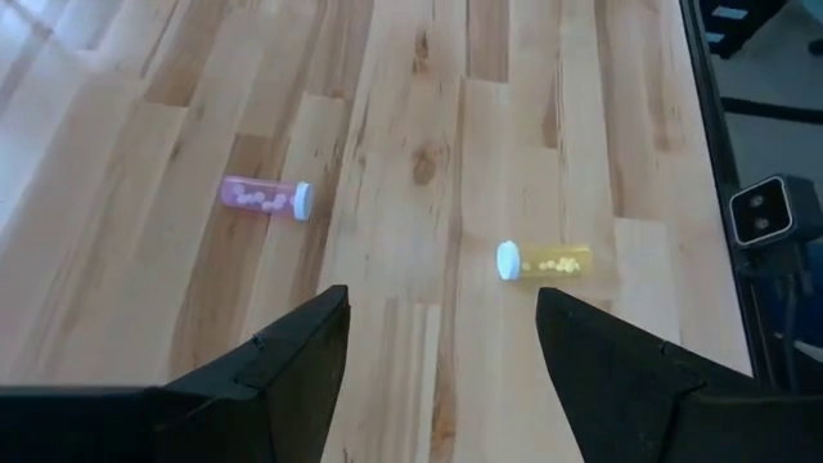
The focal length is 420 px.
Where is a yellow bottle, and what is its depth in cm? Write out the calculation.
Position in the image: (527, 261)
Edge pixels: (544, 246), (544, 278)
Size in pixels = 278 - 246 = 32 px
Real size ≈ 2.4 cm
Distance from the camera = focal length · real size / size in pixels = 420 · 2.4 / 32 = 31.5 cm
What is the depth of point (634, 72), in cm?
39.4
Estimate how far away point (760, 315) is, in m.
0.309
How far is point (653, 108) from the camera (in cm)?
38.0
